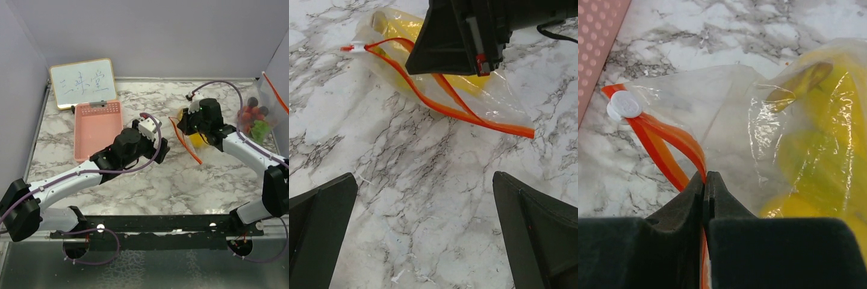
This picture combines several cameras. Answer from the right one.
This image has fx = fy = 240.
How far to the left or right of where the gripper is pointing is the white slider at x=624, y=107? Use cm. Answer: left: 4.2 cm
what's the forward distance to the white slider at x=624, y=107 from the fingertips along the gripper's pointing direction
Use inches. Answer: around 0.5 in
